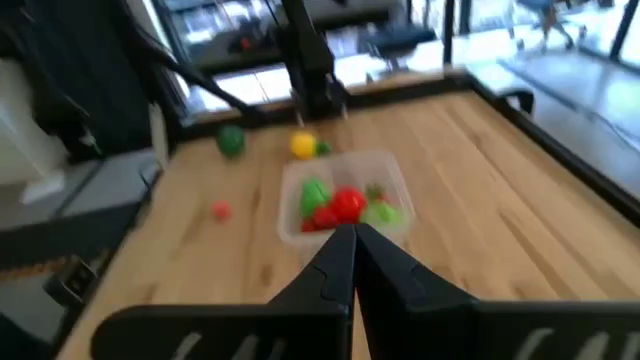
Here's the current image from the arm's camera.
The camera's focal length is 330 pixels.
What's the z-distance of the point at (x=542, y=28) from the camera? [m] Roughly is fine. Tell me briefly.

Its depth is about 3.17 metres.

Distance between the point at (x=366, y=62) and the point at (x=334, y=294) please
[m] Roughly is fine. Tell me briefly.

Approximately 3.29 metres.

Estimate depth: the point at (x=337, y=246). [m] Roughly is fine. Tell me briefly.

0.09 metres from the camera.

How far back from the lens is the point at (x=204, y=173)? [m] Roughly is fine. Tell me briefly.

The camera is 0.65 metres from the point at (x=204, y=173).

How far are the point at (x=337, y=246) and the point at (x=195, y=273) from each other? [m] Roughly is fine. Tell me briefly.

It's about 0.42 metres.

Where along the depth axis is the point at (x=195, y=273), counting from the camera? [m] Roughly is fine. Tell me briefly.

0.45 metres.

